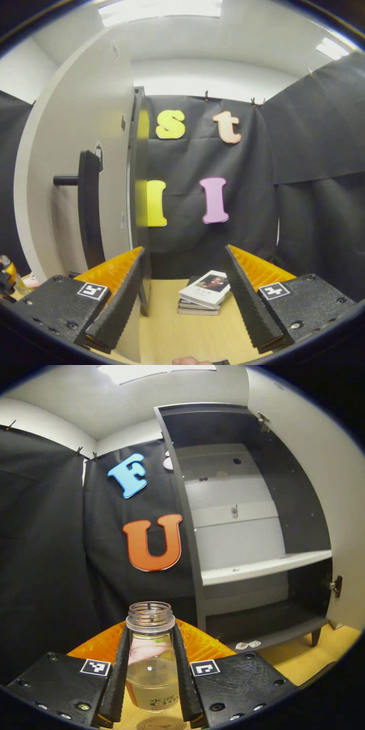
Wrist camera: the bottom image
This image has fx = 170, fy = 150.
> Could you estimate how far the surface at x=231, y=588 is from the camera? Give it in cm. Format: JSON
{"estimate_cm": 50.3}
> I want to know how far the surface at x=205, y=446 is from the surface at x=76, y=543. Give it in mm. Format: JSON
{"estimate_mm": 823}
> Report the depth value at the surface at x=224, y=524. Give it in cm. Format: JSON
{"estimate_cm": 54.7}
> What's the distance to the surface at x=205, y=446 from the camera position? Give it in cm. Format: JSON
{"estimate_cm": 58.4}
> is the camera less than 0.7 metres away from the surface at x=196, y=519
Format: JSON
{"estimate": true}
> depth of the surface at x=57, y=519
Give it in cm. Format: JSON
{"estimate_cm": 61.7}
